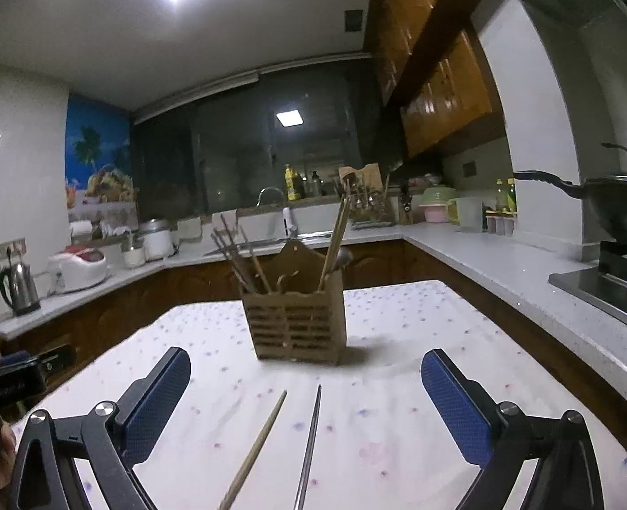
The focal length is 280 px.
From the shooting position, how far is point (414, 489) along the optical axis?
15.7 centimetres

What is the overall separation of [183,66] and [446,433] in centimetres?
248.0

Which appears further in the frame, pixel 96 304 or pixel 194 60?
pixel 194 60

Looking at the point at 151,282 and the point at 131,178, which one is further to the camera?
the point at 131,178

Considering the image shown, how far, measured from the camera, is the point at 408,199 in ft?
5.574

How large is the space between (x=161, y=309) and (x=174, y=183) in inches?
50.08

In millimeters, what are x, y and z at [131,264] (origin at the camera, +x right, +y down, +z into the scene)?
(-1204, 52, 1555)

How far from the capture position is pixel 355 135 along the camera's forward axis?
2002 millimetres

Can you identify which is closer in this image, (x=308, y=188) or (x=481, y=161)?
(x=481, y=161)

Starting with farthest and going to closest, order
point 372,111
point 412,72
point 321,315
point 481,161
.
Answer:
point 372,111 > point 481,161 > point 412,72 > point 321,315

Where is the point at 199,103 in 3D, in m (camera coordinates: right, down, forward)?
(-1.013, -1.380, 2.090)

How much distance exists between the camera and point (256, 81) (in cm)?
200.9

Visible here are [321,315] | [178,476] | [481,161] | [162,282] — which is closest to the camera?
[178,476]

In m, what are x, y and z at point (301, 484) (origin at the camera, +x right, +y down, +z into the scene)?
(-0.009, 0.202, 0.184)

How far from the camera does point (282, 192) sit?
1.892 metres

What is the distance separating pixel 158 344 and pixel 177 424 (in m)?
0.291

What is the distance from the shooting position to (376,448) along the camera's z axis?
0.713 ft

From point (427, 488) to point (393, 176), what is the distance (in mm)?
2091

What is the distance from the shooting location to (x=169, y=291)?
158.1 cm

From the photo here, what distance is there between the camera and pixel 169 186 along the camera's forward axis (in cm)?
223.0

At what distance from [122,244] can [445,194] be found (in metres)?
2.159

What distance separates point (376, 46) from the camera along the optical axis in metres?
1.553

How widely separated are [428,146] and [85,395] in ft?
5.867
